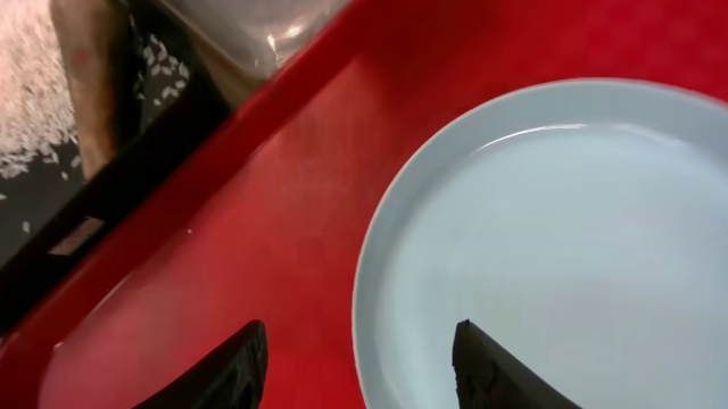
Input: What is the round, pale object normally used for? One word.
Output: Serving
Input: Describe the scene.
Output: A round, pale blue plate rests on a shiny red surface, with two black gripper fingers at the bottom of the view. Beyond a raised red edge at the upper left are dark, brown and speckled areas and part of a shiny, greyish object.
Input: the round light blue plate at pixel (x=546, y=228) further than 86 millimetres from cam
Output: yes
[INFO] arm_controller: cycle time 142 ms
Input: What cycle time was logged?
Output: The logged cycle time was 142 ms.
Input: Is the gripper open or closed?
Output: The gripper is open.
